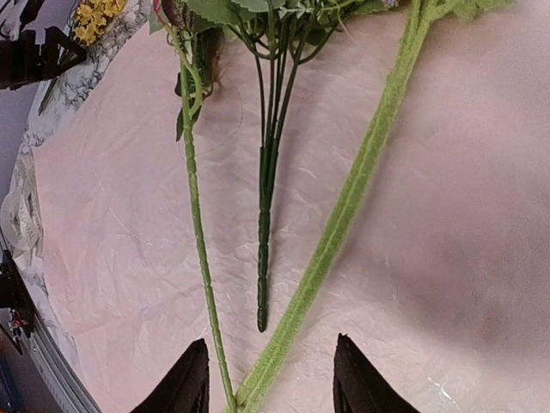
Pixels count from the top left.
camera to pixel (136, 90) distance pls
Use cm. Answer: 24.7
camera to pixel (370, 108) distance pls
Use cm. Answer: 14.9
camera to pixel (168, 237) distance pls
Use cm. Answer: 20.3
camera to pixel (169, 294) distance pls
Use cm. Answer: 20.0
